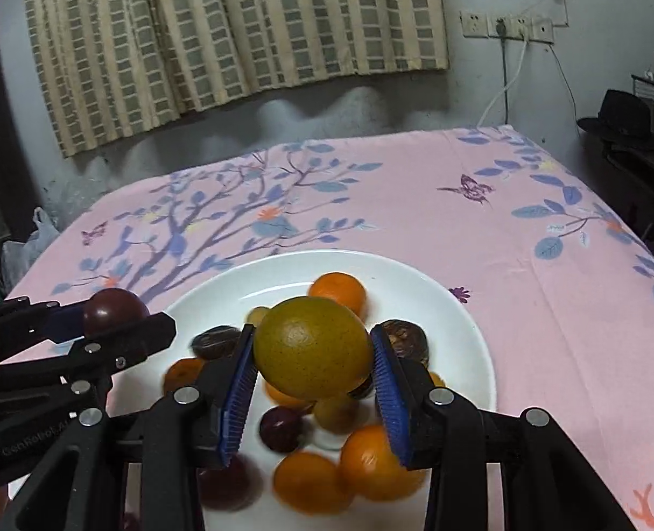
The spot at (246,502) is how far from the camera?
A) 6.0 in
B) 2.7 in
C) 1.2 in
A
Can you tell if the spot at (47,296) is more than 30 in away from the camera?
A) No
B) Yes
A
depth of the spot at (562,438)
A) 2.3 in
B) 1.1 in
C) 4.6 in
A
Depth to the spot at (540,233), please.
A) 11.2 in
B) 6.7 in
A
